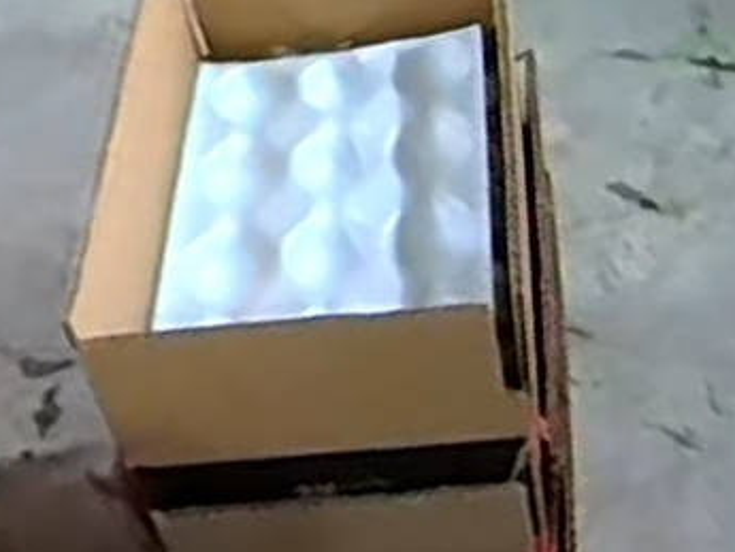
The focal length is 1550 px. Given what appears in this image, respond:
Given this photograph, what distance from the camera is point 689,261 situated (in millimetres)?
1211

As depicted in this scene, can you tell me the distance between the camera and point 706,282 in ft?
3.911

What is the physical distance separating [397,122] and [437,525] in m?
0.229

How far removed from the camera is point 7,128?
1384 mm

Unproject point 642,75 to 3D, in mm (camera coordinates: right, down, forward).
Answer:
(241, -175, 1338)

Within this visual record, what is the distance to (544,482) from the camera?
76.1cm

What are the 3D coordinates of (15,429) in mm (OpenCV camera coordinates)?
(-264, 114, 1201)

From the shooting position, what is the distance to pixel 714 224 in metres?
1.236

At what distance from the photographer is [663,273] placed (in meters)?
1.203

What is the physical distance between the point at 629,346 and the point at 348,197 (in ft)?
1.292

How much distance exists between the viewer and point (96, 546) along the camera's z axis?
1133mm

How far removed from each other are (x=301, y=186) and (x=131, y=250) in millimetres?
121

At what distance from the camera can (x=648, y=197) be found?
126.2 centimetres

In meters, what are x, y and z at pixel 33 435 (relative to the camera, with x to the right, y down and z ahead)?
(-0.249, 0.118, 1.192)

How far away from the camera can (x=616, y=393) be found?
3.753 ft
